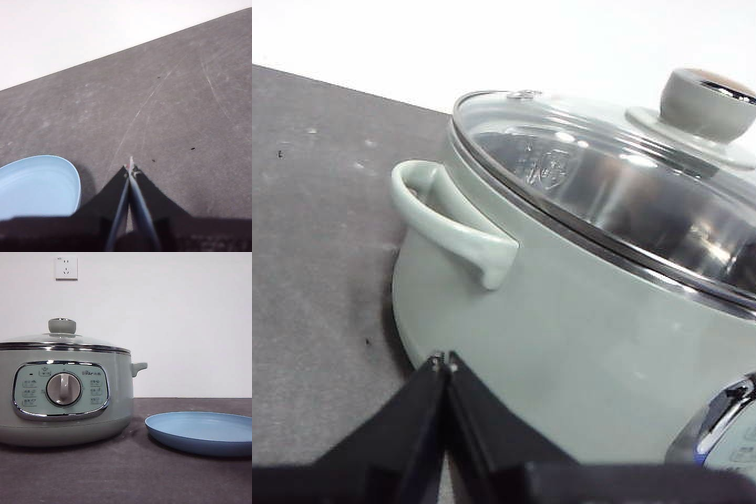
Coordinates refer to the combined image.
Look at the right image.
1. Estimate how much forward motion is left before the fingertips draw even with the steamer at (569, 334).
0.069 m
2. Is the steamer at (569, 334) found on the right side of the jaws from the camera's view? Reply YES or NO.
YES
